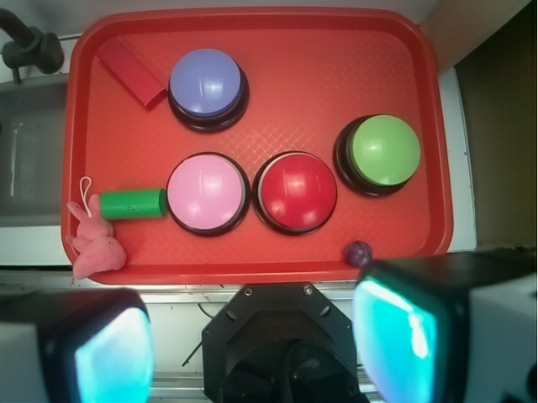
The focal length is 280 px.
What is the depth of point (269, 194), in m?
0.264
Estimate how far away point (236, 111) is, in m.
0.279
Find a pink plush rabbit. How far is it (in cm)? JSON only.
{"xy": [96, 242], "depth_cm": 25.1}
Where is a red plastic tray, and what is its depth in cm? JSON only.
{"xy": [337, 67], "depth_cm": 30.9}
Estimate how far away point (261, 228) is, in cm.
29.2
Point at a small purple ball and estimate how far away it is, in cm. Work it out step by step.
Location: (359, 250)
Edges: (344, 254), (372, 254)
Size in pixels = 372 - 344 = 28 px
Physical size ≈ 2.9 cm
Distance from the camera = focal length × physical size / size in pixels = 280 × 2.9 / 28 = 29.0 cm
